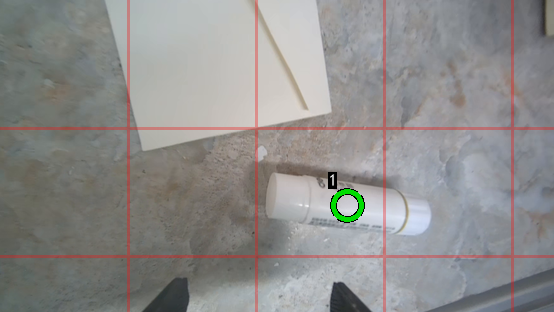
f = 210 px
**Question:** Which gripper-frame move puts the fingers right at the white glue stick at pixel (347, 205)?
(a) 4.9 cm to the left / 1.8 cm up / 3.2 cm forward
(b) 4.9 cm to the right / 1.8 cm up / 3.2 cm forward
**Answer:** b

